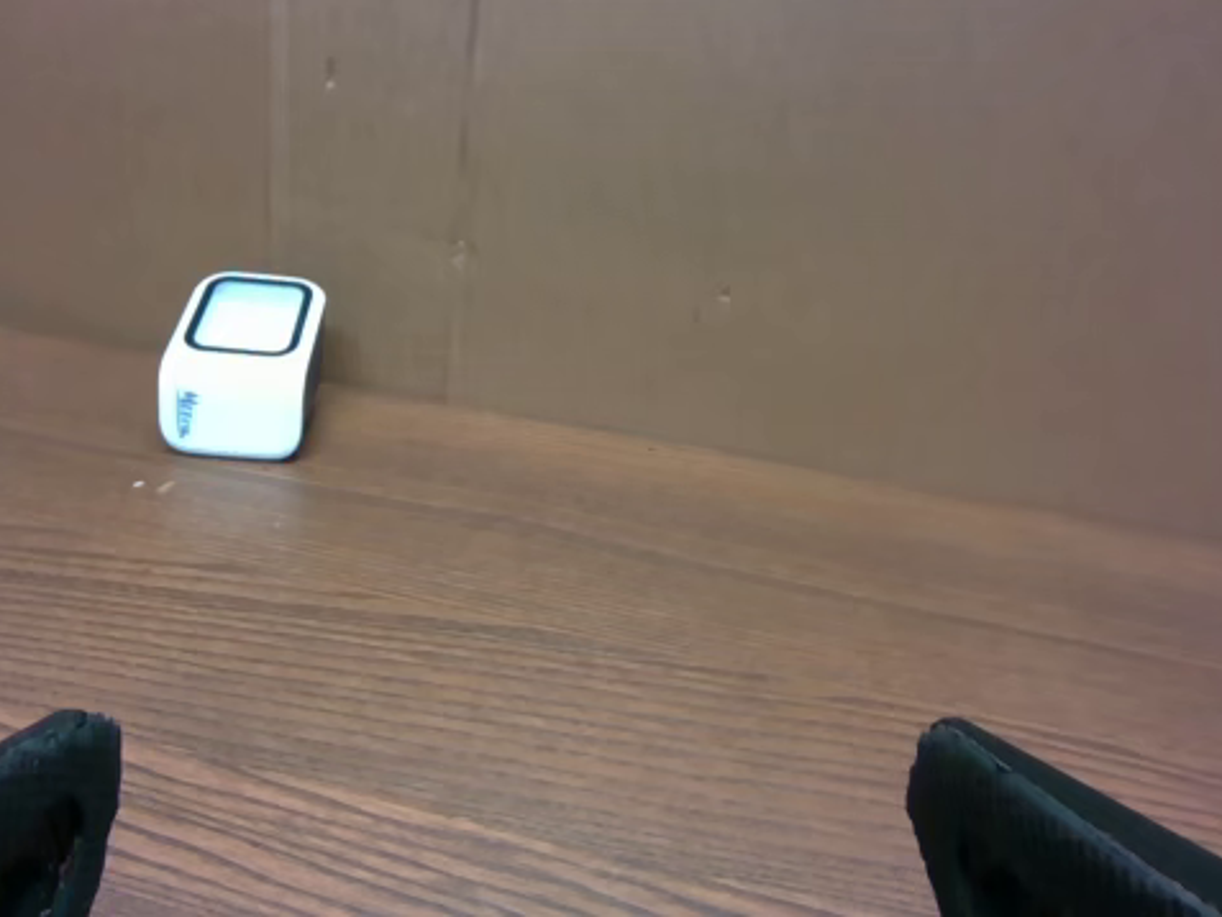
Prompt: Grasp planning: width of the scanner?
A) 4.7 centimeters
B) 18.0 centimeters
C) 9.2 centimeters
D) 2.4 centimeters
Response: C)

